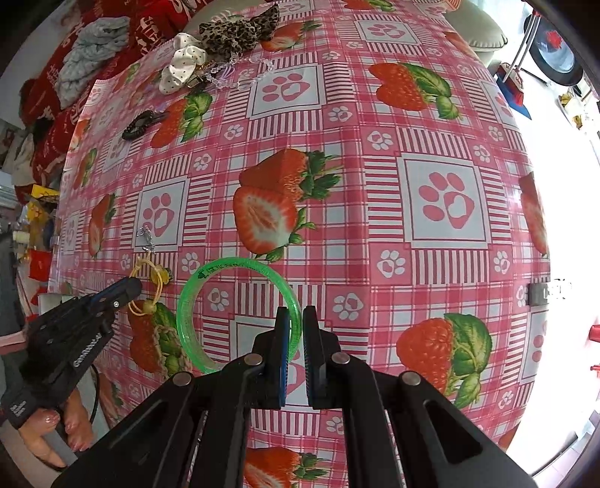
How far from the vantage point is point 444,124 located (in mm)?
143

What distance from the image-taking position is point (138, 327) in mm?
189

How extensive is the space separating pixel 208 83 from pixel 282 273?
24.3cm

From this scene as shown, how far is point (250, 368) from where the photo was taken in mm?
69

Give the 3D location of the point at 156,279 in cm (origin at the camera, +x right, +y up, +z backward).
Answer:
(-12.4, -2.0, -18.1)

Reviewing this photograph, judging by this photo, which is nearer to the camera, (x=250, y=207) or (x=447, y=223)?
(x=447, y=223)

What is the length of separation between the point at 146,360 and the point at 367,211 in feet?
0.806

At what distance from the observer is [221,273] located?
0.563 ft

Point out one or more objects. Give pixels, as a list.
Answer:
- green bangle (195,296)

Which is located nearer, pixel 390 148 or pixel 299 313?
pixel 299 313

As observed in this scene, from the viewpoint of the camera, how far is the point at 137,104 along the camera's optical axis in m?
0.245

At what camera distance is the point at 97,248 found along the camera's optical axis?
220 millimetres

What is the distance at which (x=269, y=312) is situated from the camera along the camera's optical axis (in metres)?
0.159

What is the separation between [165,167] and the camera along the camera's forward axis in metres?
0.201

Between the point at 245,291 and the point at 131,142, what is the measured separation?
10.42 inches

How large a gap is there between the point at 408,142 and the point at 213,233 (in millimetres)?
172

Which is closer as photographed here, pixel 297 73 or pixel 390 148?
pixel 390 148

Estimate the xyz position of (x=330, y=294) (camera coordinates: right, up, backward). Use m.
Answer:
(0.025, -0.025, -0.151)
